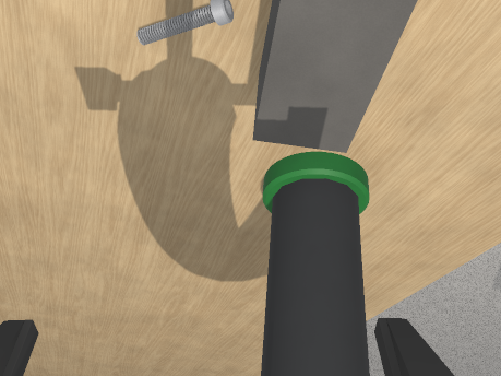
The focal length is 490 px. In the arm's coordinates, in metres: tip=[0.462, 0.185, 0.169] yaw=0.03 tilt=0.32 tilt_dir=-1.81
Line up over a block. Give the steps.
Block: pixel (323, 68)
Where the gripper would land: above the picture
Error right in the picture ~ 0.038 m
Error up in the picture ~ -0.034 m
Picture right, in the arm's axes = (cos(yaw), sin(yaw)) = (cos(0.03), sin(0.03)) = (1.000, 0.030)
Picture up, in the arm's axes = (-sin(yaw), cos(yaw)) = (-0.030, 1.000)
Move = error right * picture right + error up * picture up = 0.038 * (1.000, 0.030) + (-0.034) * (-0.030, 1.000) = (0.039, -0.033) m
New position = tip + move = (0.462, 0.185) + (0.039, -0.033) = (0.501, 0.152) m
Distance to move = sqrt(0.039**2 + (-0.033)**2) = 0.051 m
Lined up to begin with (within 0.02 m)? 0.051 >= 0.02, so no
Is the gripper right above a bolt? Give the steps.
Bolt: pixel (188, 21)
Where the gripper would land: above the picture
Error right in the picture ~ -0.037 m
Error up in the picture ~ -0.048 m
Picture right, in the arm's axes = (cos(yaw), sin(yaw)) = (cos(0.03), sin(0.03)) = (1.000, 0.030)
Picture up, in the arm's axes = (-sin(yaw), cos(yaw)) = (-0.030, 1.000)
Move = error right * picture right + error up * picture up = -0.037 * (1.000, 0.030) + (-0.048) * (-0.030, 1.000) = (-0.036, -0.049) m
New position = tip + move = (0.462, 0.185) + (-0.036, -0.049) = (0.426, 0.136) m
Distance to move = sqrt((-0.036)**2 + (-0.049)**2) = 0.061 m
Lined up (within 0.02 m)? 0.061 >= 0.02, so no
